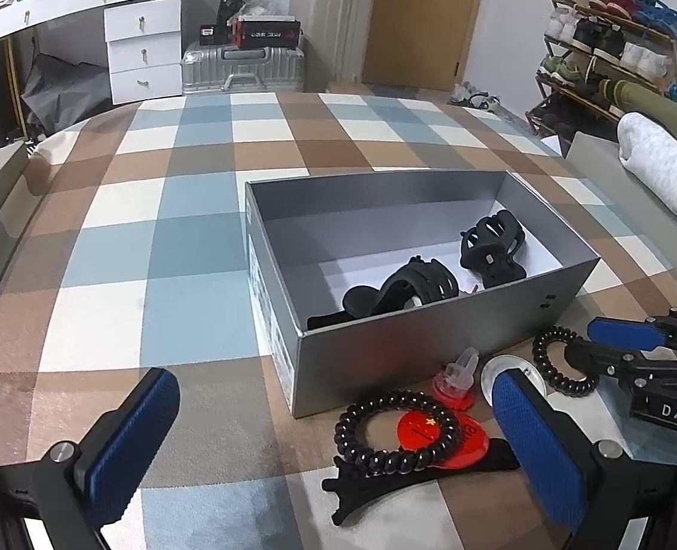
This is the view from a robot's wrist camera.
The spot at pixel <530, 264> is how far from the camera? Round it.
about 23 cm
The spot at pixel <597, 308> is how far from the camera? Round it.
about 24 cm
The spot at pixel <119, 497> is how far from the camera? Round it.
about 6 cm
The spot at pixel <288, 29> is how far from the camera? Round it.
about 116 cm
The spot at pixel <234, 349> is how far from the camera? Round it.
about 18 cm
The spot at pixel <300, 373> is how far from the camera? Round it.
about 13 cm
